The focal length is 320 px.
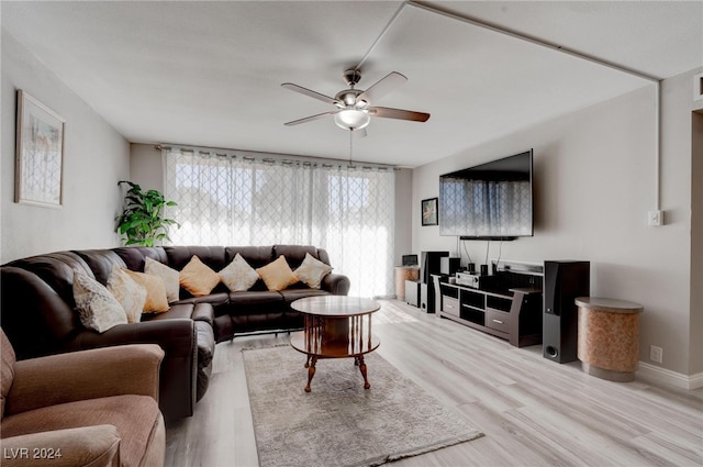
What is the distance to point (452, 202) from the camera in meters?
4.54

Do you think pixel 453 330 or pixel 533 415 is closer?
pixel 533 415

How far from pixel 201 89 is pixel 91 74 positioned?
79 cm

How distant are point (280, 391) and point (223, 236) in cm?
297

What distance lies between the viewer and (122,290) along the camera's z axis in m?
2.17

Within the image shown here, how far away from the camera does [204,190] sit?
461 centimetres

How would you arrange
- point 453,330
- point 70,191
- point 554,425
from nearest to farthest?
point 554,425, point 70,191, point 453,330

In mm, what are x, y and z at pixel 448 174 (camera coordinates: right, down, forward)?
(1375, -839, 4551)

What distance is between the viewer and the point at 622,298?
2.80m

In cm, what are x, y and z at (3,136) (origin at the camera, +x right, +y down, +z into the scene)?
(-214, -59, 198)

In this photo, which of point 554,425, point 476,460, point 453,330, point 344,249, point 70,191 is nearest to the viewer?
point 476,460

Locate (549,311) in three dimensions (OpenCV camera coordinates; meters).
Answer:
(1.82, 0.71, 2.95)

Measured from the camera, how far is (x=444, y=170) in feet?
16.9

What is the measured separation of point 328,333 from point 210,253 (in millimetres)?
2098

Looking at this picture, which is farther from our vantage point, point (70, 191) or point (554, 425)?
point (70, 191)

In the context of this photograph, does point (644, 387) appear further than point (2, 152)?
Yes

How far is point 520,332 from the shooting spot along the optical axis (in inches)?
128

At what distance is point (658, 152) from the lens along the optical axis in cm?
257

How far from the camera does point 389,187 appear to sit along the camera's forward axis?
571cm

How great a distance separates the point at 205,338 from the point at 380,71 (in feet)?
7.47

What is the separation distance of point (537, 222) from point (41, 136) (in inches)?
180

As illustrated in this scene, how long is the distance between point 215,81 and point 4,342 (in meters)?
2.18

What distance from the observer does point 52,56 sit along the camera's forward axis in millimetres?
2283
